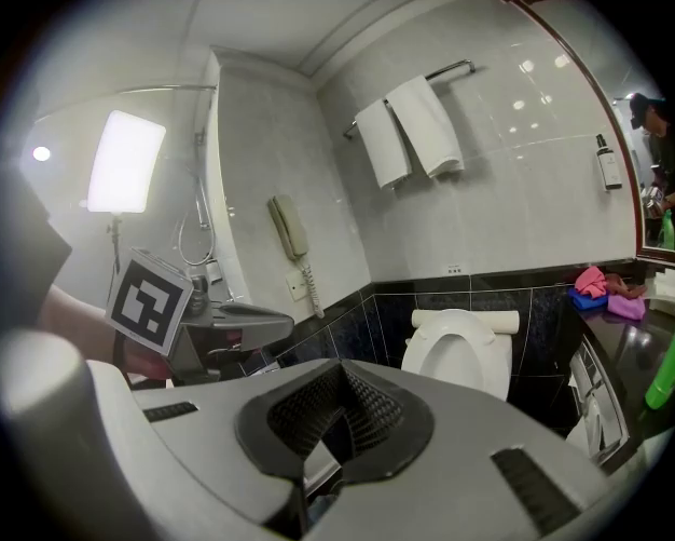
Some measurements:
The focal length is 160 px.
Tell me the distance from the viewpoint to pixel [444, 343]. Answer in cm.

41.4 cm

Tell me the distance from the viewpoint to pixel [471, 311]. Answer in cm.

51.2 cm

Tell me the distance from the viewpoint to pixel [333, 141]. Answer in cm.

72.8 cm

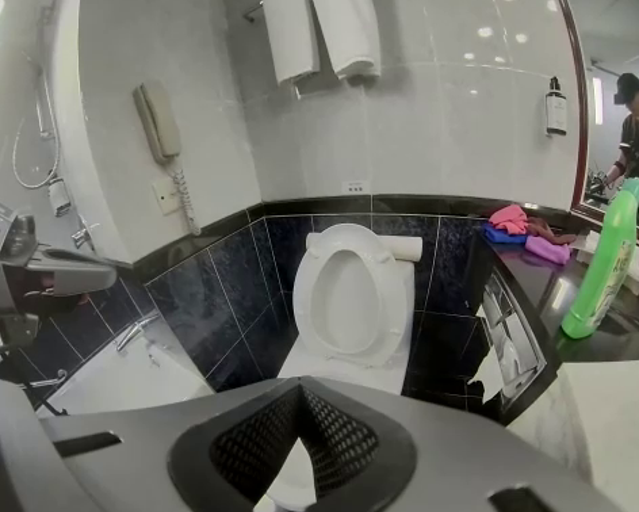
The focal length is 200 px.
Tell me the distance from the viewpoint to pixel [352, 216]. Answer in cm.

73.7 cm

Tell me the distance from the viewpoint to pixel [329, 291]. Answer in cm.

63.0 cm

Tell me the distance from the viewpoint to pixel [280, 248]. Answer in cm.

92.9 cm

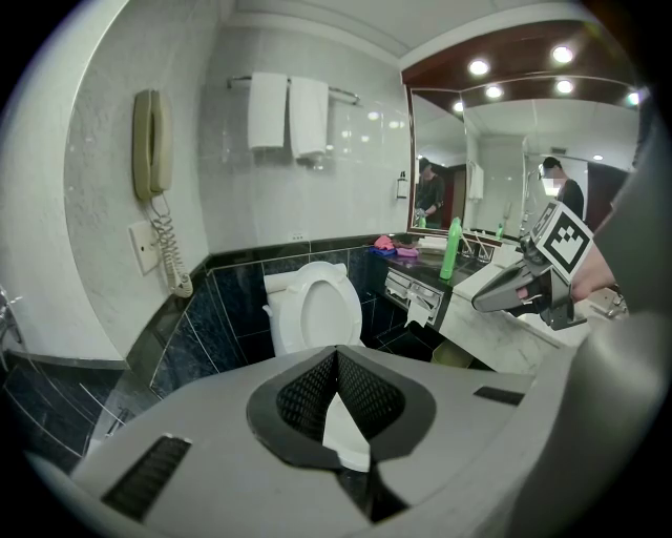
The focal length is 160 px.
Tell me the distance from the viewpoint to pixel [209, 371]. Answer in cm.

34.6 cm

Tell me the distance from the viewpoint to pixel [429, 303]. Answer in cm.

60.4 cm

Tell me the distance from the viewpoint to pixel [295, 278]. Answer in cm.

56.4 cm

